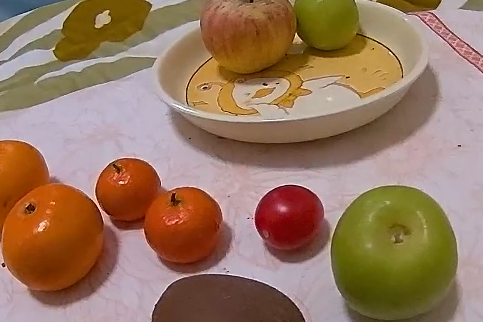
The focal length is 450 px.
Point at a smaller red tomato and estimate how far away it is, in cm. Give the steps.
Position in the image: (289, 216)
Opposite edges: (262, 238), (318, 197)
Apparent span = √((318 - 262)² + (238 - 197)²) = 69 px
Real span ≈ 3.3 cm
Depth = focal length × real span / apparent span = 450 × 3.3 / 69 = 21.5 cm
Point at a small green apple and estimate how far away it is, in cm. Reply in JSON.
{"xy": [327, 16], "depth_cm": 31.0}
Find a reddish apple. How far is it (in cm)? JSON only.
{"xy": [249, 29], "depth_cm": 29.0}
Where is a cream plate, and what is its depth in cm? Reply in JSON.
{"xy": [348, 125], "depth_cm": 24.7}
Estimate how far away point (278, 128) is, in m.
0.24
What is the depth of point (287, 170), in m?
0.26
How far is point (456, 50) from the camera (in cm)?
31.9
